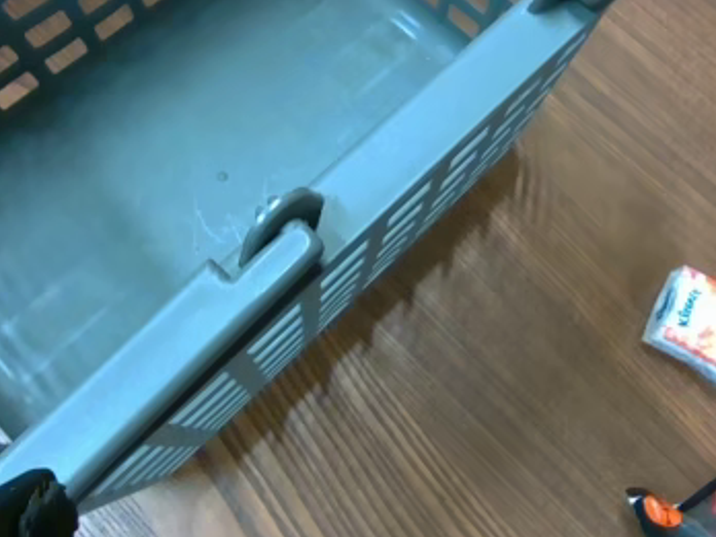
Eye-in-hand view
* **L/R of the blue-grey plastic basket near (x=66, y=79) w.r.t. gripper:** left
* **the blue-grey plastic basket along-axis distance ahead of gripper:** 35 centimeters
